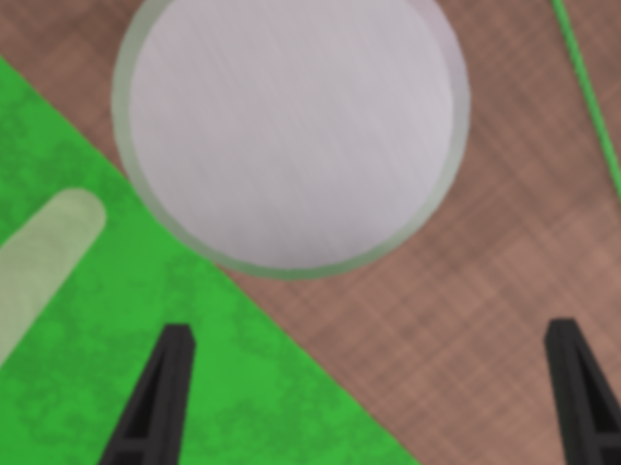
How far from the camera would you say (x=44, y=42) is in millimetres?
251

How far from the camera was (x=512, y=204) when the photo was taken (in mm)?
272

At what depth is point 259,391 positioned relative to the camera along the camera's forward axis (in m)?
1.37

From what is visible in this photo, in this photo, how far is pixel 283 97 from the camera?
0.14m

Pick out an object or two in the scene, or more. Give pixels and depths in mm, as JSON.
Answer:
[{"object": "can", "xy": [291, 103], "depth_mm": 137}]

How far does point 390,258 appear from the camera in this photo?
278mm

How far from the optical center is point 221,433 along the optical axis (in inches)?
54.92

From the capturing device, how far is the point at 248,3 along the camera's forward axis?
0.13 meters
